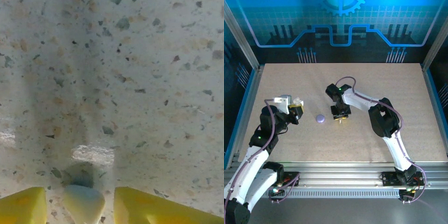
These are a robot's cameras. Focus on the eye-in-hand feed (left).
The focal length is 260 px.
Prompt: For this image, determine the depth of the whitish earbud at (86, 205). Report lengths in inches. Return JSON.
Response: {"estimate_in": 4}

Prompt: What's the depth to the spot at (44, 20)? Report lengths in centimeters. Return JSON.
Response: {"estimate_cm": 7}

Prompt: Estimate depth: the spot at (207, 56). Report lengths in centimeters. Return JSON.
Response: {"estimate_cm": 8}

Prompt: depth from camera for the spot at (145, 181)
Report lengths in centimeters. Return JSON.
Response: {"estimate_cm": 10}

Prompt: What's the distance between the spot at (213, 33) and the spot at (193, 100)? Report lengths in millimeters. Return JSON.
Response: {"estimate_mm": 21}

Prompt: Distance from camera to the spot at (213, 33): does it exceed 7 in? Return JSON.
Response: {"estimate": false}

